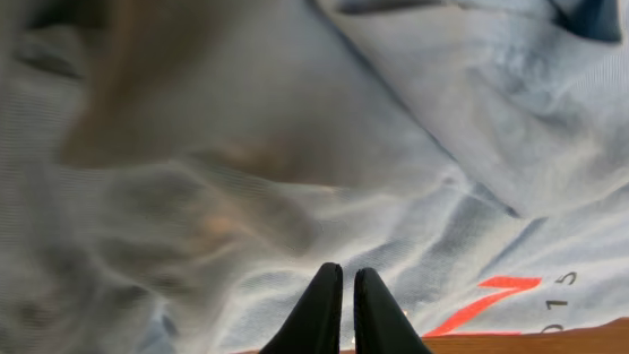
[INFO] the cloth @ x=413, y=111 vertical misalignment, end effector frame: up: 0.03 m
